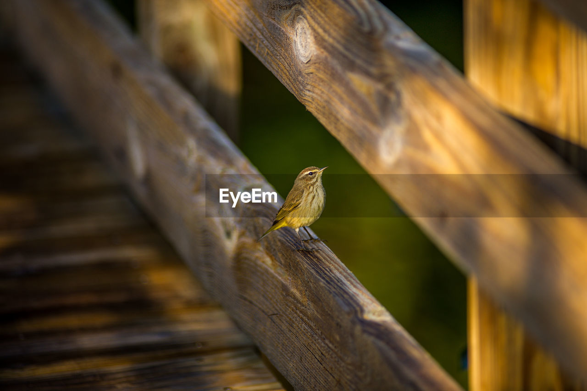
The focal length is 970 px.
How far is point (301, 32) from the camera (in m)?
1.162
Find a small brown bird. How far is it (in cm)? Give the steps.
Position in the image: (301, 203)
Edges: (260, 239), (324, 166)
Apparent span = sqrt((324 - 260)**2 + (239 - 166)**2) = 97 px
True span ~ 12.5 cm
Distance = focal length * true span / apparent span = 970 * 12.5 / 97 = 125.0 cm
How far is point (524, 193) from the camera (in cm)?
89.3
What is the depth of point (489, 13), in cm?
107.1
